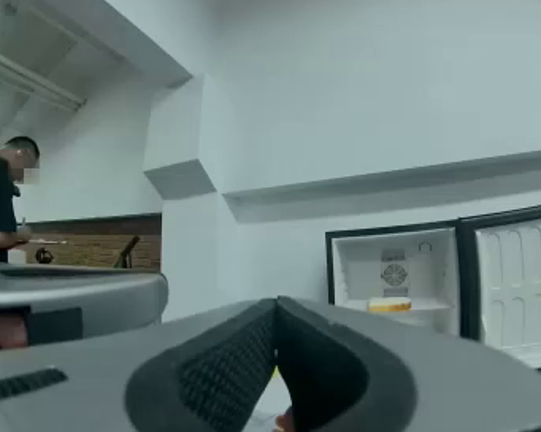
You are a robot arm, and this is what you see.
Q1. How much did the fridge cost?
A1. Can't tell from the photo

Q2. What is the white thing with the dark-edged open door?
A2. A fridge

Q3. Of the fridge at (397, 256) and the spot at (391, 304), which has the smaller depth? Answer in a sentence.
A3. The spot at (391, 304) is closer.

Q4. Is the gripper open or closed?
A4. The gripper looks closed, with its tips together.

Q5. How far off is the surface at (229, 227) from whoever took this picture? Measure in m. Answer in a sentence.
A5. It's 1.23 m away.

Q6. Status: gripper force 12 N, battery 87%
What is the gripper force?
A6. 12 N

